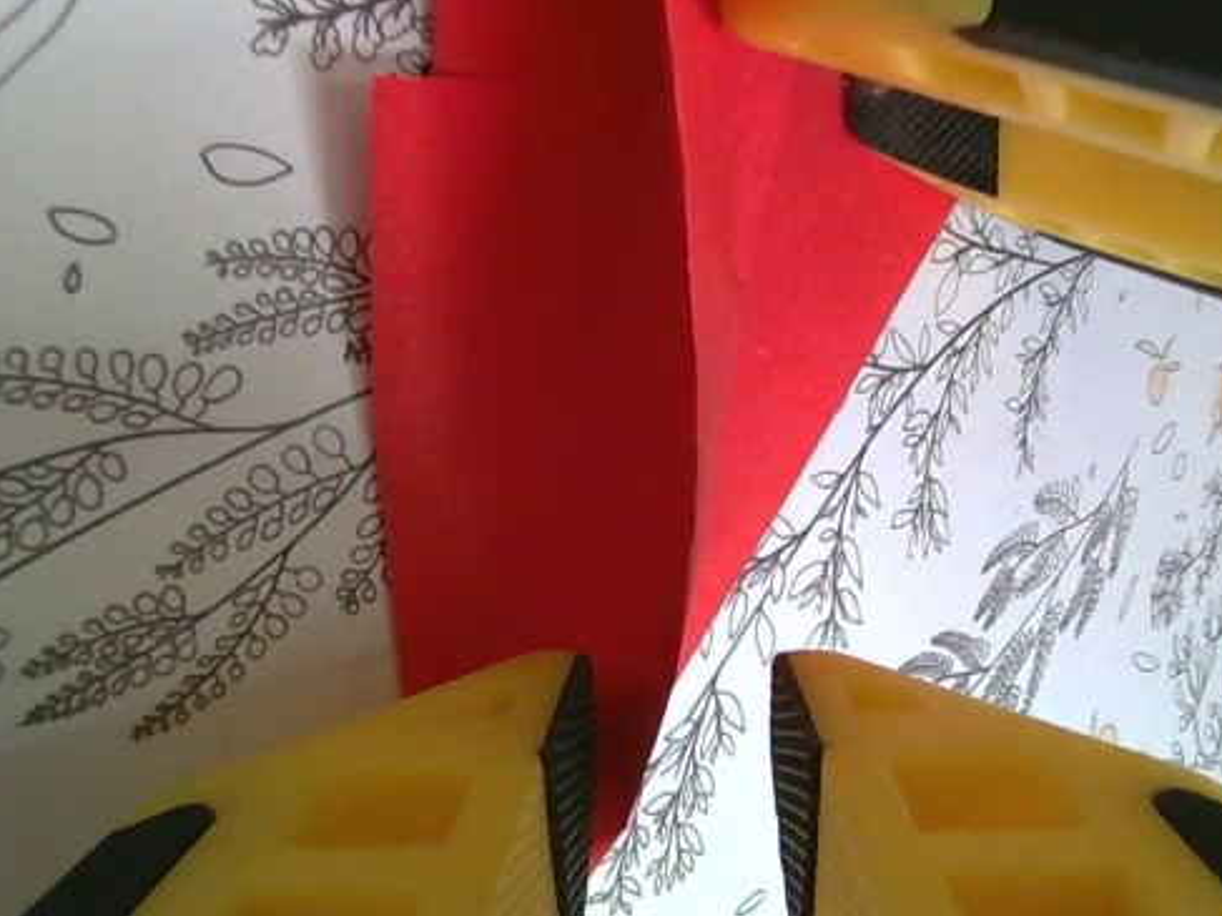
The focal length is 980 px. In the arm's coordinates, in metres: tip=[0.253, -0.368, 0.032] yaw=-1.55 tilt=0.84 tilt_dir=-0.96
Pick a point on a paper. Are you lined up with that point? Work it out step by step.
Paper: pixel (545, 357)
Spot straight below the gripper: (640, 675)
Offset right in the image: about -0.007 m
Offset up in the image: about 0.032 m
Image right, in the arm's axes = (cos(yaw), sin(yaw)) = (cos(-1.55), sin(-1.55)) = (0.021, -1.000)
Image up, in the arm's axes = (-sin(yaw), cos(yaw)) = (1.000, 0.021)
Move = offset right * image right + offset up * image up = -0.007 * (0.021, -1.000) + 0.032 * (1.000, 0.021) = (0.032, 0.008) m
Target = tip + move = (0.253, -0.368) + (0.032, 0.008) = (0.285, -0.360) m
Distance to move = sqrt(0.032^2 + 0.008^2) = 0.033 m
Lined up (within 0.02 m)? 0.033 >= 0.02, so no
